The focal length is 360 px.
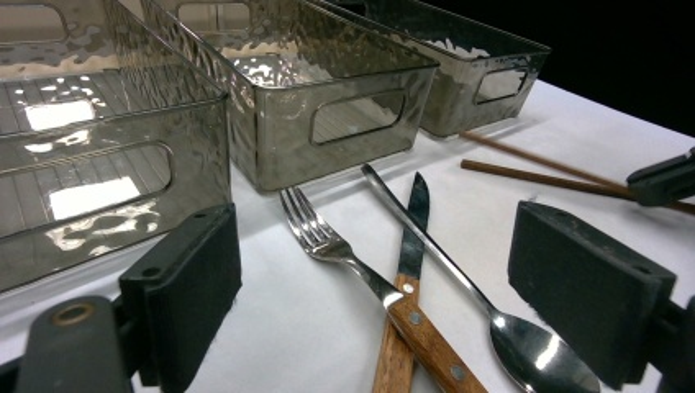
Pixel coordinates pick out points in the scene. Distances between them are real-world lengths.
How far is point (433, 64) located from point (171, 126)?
7.51 inches

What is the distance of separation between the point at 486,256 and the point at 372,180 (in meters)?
0.09

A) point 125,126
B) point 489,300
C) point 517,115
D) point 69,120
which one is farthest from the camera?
point 517,115

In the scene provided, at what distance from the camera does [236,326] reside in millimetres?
165

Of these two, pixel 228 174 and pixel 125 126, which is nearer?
pixel 125 126

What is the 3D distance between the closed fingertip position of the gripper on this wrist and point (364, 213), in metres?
0.13

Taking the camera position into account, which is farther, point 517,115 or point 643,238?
point 517,115

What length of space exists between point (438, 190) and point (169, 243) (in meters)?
0.23

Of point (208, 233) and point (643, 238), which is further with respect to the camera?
point (643, 238)

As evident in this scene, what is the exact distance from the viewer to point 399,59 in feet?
1.00

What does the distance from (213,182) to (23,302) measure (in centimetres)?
10.0

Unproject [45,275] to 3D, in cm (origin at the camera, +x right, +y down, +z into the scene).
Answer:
(-14.3, 3.7, 16.7)

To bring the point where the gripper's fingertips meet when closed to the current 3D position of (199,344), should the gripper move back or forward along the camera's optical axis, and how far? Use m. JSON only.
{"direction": "back", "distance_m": 0.040}

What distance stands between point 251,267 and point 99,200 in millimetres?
80

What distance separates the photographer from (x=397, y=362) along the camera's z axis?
151 millimetres

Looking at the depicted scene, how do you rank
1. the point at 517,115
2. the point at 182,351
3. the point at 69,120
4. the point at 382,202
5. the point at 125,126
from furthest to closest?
the point at 517,115, the point at 69,120, the point at 382,202, the point at 125,126, the point at 182,351

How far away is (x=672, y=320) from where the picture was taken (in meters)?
0.06

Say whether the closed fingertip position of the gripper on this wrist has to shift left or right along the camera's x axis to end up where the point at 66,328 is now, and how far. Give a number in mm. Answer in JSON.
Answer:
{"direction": "left", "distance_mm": 53}

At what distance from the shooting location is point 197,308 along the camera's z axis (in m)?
0.07

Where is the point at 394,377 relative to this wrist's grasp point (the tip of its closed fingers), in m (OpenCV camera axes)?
(0.010, 0.067, 0.032)

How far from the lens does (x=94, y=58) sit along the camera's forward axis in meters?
0.34

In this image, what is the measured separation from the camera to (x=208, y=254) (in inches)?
3.06

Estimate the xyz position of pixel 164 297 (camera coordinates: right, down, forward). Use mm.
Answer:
(-32, 17, 62)

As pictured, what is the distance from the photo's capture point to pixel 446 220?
24.8 cm

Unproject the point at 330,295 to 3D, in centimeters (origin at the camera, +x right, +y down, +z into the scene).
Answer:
(-0.9, 5.2, 18.6)

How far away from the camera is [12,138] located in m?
0.13

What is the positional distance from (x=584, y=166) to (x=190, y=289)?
377 mm
